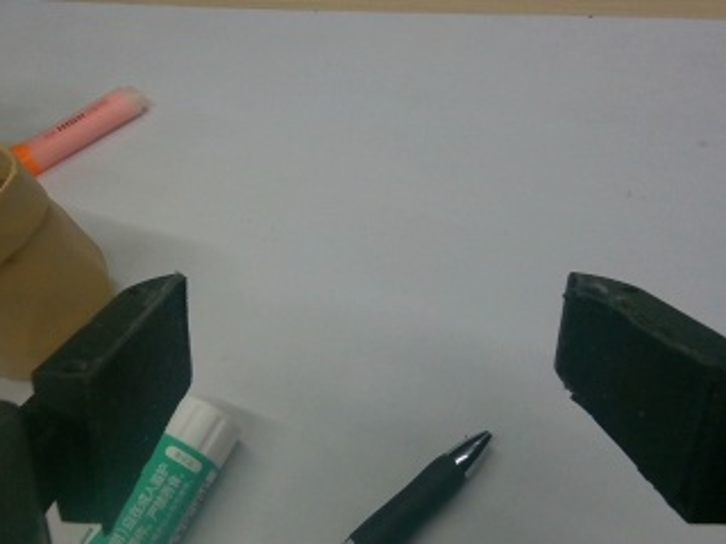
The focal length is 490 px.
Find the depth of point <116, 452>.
Roughly 6.8 cm

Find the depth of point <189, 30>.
Roughly 40.3 cm

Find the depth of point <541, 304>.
Roughly 19.8 cm

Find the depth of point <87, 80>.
Roughly 36.9 cm

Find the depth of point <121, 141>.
Roughly 30.8 cm

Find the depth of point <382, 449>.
Roughly 16.8 cm

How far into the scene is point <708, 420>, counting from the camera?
Roughly 6.8 cm

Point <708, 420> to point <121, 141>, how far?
Roughly 33.0 cm

